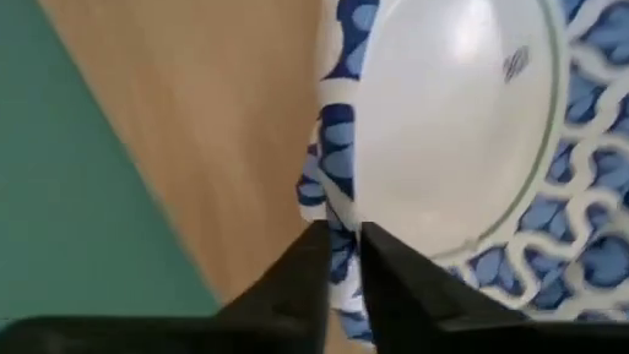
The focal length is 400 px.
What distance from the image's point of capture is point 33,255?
19.6 cm

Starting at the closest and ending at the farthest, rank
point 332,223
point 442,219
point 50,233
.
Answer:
point 332,223
point 442,219
point 50,233

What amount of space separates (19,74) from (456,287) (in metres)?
0.225

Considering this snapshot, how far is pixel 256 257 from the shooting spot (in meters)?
0.182

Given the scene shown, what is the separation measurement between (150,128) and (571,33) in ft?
0.604

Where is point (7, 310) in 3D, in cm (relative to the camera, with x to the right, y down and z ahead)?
(-15.1, 6.6, 19.3)

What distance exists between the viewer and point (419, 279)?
0.234ft

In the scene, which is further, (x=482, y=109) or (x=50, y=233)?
(x=50, y=233)

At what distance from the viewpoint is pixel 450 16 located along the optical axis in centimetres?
14.5

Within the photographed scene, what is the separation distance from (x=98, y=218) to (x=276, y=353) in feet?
0.660

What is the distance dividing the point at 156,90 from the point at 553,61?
0.571ft

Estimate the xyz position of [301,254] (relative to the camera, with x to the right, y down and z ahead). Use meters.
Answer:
(-0.003, 0.016, 0.083)

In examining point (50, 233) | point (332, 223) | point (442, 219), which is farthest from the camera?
point (50, 233)

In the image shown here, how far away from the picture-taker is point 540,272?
0.575ft

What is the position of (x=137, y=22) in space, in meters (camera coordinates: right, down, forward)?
(-0.079, -0.069, 0.176)

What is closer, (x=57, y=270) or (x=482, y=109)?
(x=482, y=109)

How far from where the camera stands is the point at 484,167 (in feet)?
0.577

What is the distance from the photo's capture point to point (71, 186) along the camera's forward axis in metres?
0.202

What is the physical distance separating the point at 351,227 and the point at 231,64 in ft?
0.378

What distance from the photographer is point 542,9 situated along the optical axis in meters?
0.158

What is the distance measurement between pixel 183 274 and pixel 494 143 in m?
0.169

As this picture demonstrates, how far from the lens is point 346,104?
0.316ft

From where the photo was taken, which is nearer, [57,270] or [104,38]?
[104,38]
